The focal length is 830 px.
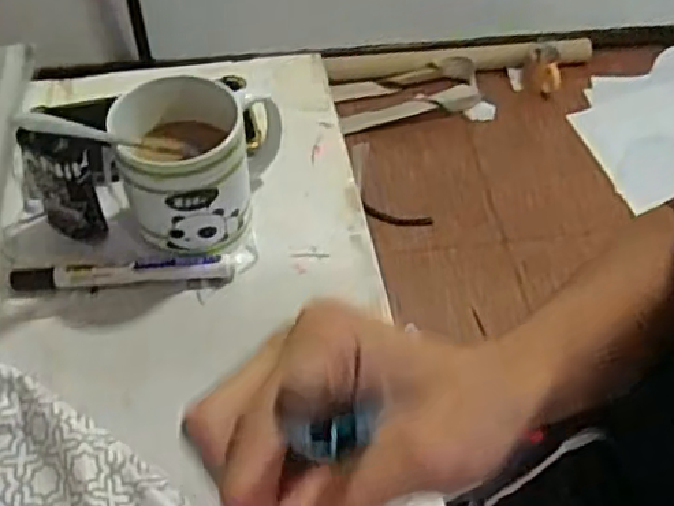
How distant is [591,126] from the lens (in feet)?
6.248

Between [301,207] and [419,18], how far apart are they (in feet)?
5.008

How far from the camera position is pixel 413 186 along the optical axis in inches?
70.49

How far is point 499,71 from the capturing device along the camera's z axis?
198.3 centimetres

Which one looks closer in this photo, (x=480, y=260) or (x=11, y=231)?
(x=11, y=231)

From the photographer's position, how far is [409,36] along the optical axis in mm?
2010

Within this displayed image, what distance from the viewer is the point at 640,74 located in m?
2.048

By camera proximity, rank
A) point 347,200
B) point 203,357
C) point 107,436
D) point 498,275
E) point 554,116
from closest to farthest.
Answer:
point 107,436 → point 203,357 → point 347,200 → point 498,275 → point 554,116

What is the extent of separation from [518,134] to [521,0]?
1.216 ft

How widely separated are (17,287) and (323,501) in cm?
36.9

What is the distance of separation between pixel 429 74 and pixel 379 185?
0.359 m

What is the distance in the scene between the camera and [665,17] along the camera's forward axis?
2.083 meters

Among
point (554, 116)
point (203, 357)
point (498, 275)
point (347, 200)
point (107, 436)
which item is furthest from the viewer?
point (554, 116)

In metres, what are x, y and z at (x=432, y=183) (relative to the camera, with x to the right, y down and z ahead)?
(0.207, -0.149, 1.802)

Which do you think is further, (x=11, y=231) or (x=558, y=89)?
(x=558, y=89)

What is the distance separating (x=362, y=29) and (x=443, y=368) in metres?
1.873

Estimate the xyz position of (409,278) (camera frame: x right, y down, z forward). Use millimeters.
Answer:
(143, 50, 1651)

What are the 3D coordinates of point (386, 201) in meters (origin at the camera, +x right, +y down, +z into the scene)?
(0.104, -0.108, 1.761)

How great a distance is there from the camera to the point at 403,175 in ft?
5.913

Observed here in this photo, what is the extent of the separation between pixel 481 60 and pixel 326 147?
4.807ft

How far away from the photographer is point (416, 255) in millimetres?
1693

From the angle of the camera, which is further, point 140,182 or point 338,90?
point 338,90

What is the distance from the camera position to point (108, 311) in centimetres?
53.2
